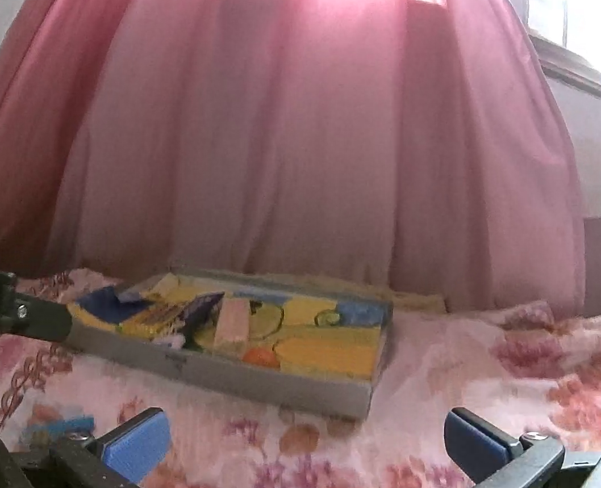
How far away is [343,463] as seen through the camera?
31.1 cm

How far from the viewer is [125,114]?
595 mm

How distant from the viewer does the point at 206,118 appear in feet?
2.24

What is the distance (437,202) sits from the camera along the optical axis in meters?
0.68

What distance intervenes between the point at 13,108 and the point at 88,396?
447 mm

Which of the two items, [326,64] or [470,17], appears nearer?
[470,17]

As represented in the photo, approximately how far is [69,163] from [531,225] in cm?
68.8

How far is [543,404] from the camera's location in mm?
390

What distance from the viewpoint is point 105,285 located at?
55.1 cm

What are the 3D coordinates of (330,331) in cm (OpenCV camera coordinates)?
(3.8, 10.9, 52.2)

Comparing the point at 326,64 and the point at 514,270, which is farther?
the point at 326,64

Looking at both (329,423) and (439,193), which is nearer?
(329,423)

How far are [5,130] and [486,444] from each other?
2.240ft

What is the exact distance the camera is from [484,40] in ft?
1.62

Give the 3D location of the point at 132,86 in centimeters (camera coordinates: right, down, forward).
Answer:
(-25.2, -24.8, 58.2)

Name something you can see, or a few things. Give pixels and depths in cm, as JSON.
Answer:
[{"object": "pink curtain", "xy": [302, 145], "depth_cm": 65.8}]

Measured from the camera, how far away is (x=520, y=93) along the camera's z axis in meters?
0.49

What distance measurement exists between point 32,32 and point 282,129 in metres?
0.42
